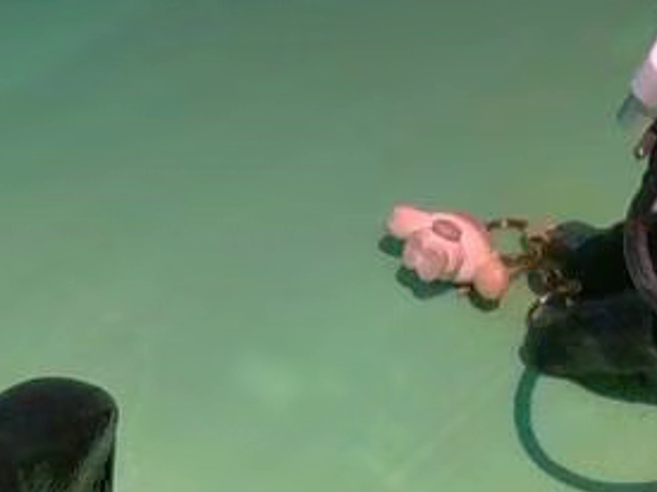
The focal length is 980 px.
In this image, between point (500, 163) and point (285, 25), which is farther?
point (285, 25)

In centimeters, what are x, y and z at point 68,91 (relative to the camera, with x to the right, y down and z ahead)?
(-12.2, -7.0, 46.6)

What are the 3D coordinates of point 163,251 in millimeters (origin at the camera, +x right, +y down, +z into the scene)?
(-66, 4, 390)

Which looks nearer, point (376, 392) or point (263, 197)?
point (376, 392)

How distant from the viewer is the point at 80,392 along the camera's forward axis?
97 millimetres

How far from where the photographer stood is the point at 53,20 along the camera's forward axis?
20.09 inches

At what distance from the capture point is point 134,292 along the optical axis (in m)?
0.373

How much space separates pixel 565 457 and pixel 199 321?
14.1 cm

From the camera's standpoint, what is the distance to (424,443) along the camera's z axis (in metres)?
0.325

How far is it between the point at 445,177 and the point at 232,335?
0.124m

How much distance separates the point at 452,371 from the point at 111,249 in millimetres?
144

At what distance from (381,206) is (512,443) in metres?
0.125

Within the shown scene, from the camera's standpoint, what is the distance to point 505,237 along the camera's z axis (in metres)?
0.397

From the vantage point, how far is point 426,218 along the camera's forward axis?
0.371 m

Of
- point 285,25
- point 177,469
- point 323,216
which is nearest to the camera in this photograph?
point 177,469

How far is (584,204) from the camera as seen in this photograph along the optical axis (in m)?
0.412

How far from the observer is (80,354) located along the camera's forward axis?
13.80 inches

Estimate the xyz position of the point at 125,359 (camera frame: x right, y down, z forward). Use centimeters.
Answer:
(-7.3, 4.2, 34.9)

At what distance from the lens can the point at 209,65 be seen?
48.4 centimetres

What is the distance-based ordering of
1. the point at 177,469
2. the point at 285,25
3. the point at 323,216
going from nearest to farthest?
the point at 177,469, the point at 323,216, the point at 285,25

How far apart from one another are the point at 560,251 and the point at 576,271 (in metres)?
0.024

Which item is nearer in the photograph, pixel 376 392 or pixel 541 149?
pixel 376 392

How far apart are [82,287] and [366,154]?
0.453 feet
